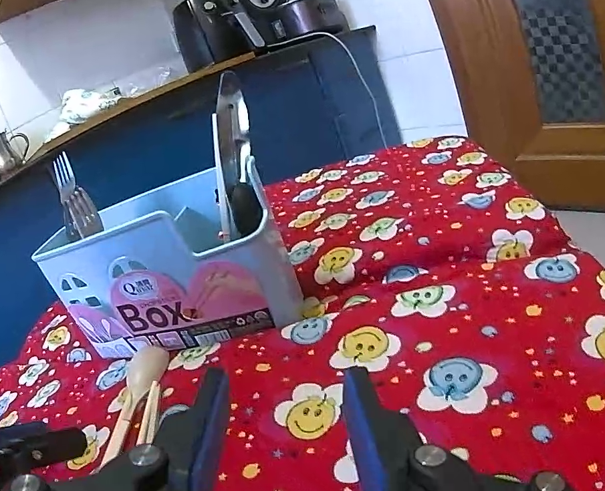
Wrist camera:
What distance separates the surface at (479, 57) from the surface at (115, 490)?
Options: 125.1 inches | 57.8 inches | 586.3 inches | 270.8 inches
57.8 inches
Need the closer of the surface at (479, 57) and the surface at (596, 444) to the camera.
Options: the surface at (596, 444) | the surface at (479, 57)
the surface at (596, 444)
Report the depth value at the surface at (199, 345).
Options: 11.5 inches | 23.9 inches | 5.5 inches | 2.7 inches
11.5 inches
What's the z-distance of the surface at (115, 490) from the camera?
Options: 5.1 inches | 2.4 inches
2.4 inches
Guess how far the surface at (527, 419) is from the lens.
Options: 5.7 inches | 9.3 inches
5.7 inches
